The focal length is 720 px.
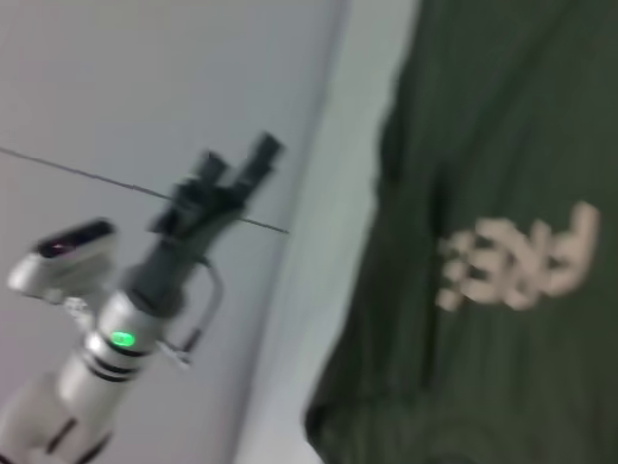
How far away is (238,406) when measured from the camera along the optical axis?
100.3 cm

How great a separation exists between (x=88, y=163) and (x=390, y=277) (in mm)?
527

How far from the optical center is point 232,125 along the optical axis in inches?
40.27

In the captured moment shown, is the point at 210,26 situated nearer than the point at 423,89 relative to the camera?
No

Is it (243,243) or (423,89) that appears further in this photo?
(243,243)

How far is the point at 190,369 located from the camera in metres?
0.984

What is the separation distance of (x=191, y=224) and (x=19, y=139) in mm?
455

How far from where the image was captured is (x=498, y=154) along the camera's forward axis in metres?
0.479

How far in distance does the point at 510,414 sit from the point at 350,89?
23.67 inches

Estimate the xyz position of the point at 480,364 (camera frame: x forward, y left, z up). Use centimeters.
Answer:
(42.9, -10.2, -7.9)

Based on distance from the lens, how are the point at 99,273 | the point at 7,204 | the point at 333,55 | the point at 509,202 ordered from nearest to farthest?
1. the point at 509,202
2. the point at 99,273
3. the point at 7,204
4. the point at 333,55

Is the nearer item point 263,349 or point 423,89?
point 423,89

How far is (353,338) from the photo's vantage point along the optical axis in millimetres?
605

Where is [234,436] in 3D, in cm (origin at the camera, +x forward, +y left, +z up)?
(99.9, 10.1, -27.9)

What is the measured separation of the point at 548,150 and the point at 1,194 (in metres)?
0.721

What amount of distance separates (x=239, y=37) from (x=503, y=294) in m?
0.719

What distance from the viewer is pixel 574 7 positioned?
0.439m

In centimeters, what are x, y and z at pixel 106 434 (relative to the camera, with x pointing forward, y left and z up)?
(65.4, 18.0, -18.0)

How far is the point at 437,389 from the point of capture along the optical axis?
469 millimetres

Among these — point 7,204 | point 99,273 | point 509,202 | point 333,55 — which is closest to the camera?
point 509,202

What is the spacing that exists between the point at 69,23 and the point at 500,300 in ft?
2.466

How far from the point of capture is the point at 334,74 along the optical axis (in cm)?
102.1

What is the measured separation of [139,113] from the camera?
98.1 cm
